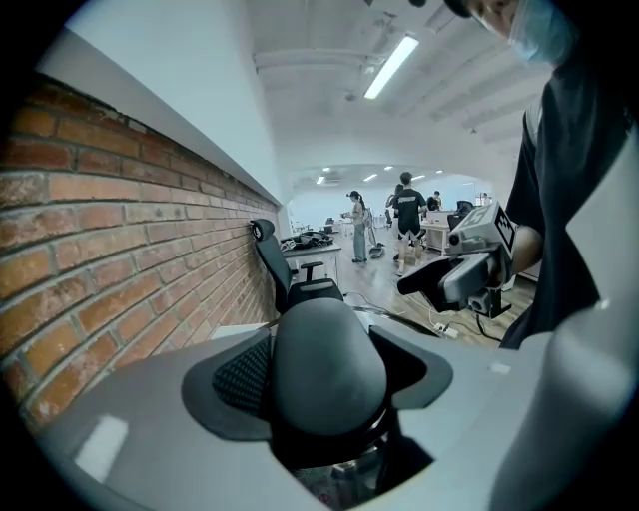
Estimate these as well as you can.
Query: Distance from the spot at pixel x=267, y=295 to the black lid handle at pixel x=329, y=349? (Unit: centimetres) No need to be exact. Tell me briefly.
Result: Around 133 cm.
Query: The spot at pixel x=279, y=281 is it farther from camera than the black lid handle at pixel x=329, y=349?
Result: Yes
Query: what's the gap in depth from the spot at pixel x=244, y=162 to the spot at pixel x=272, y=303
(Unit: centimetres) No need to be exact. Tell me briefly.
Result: Roughly 70 cm.
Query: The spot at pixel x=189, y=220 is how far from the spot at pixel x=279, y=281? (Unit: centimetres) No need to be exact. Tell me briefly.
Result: My estimate is 75 cm.
